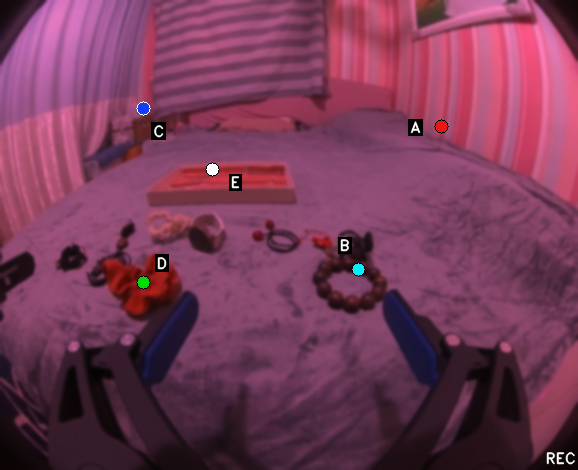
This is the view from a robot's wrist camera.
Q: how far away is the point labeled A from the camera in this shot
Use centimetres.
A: The z-distance from the camera to the point labeled A is 116.2cm.
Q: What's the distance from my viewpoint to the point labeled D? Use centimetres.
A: The depth at the point labeled D is 21.5cm.
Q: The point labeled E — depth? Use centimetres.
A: The camera sees the point labeled E at a depth of 63.9cm.
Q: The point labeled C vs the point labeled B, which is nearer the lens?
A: Checking the point labeled C against the point labeled B, the one with less depth is the point labeled B.
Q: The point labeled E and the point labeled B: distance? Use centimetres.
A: A string stretched from the point labeled E to the point labeled B would measure 53.2cm.
